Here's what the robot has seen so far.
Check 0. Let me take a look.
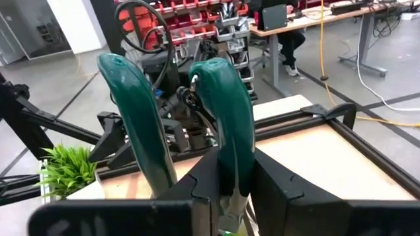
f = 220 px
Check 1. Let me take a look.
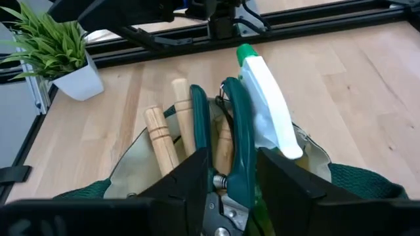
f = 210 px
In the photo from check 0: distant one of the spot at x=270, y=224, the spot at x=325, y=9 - The spot at x=325, y=9
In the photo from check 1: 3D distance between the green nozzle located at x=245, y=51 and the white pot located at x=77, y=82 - 0.34 m
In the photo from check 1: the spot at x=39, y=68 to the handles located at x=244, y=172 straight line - 0.36 m
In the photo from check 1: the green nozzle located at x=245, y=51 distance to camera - 0.16 m
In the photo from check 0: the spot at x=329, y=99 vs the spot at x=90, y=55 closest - The spot at x=329, y=99
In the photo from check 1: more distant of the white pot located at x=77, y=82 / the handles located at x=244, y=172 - The white pot
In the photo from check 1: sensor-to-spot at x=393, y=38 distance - 0.39 m
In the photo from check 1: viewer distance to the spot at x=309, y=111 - 0.33 m
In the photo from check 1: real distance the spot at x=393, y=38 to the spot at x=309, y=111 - 0.24 m
